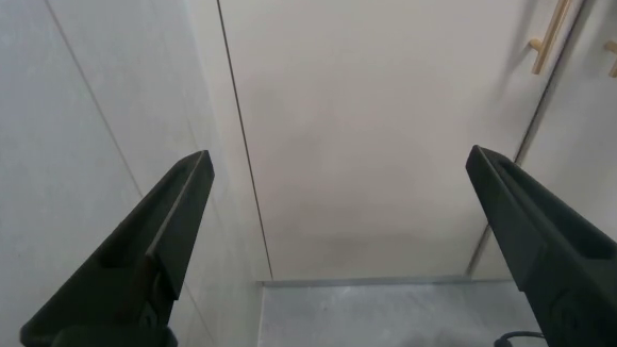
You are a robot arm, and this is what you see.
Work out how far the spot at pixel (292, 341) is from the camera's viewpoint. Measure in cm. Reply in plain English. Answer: 68.5 cm or so.
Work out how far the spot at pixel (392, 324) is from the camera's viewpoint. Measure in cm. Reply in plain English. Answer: 70.0 cm or so.
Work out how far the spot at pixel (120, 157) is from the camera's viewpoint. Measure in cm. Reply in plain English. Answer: 31.3 cm or so.
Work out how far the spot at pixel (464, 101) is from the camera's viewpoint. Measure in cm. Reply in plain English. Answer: 55.6 cm or so.
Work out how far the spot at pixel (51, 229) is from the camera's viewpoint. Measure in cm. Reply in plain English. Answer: 23.5 cm or so.
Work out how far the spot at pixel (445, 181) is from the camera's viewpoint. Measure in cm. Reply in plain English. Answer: 66.8 cm or so.
